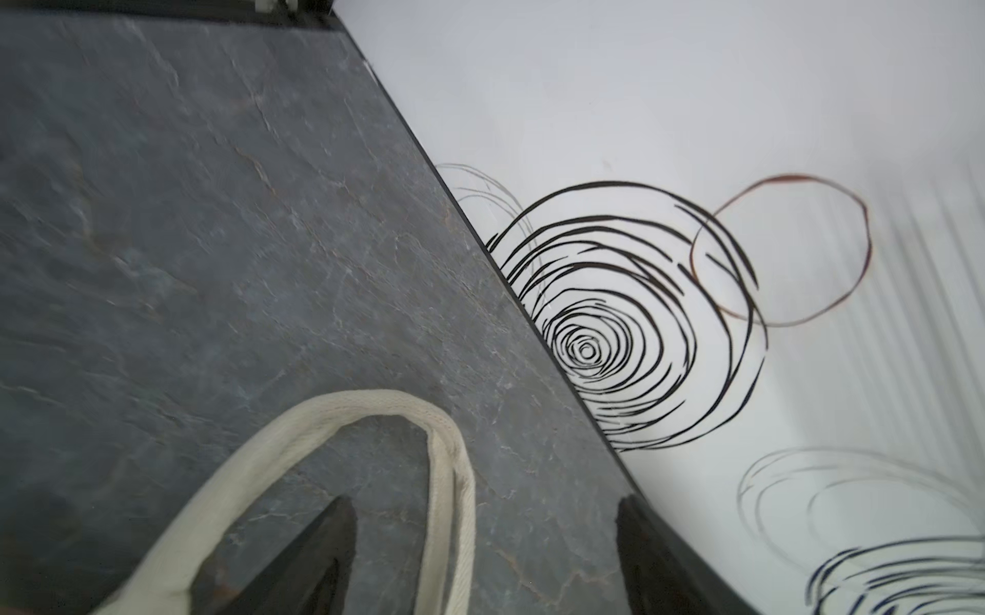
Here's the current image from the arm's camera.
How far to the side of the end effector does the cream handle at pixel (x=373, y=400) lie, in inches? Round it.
3 inches left
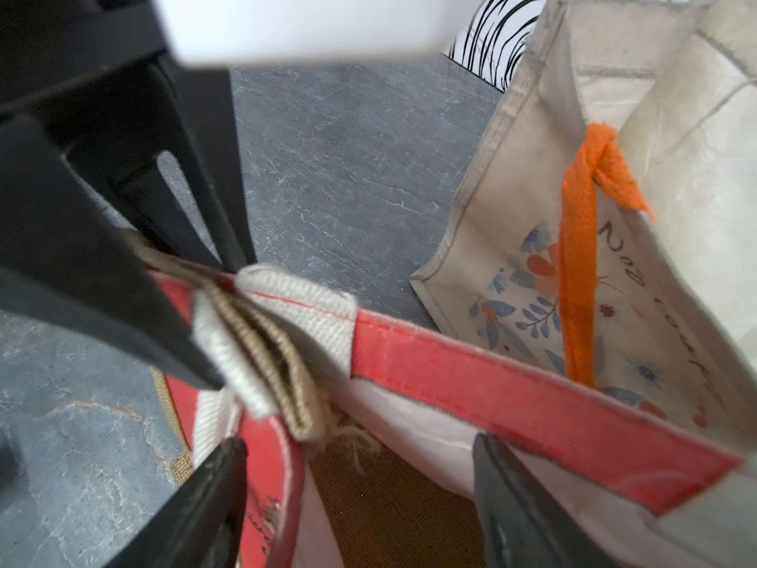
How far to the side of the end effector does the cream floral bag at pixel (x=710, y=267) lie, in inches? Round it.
8 inches right
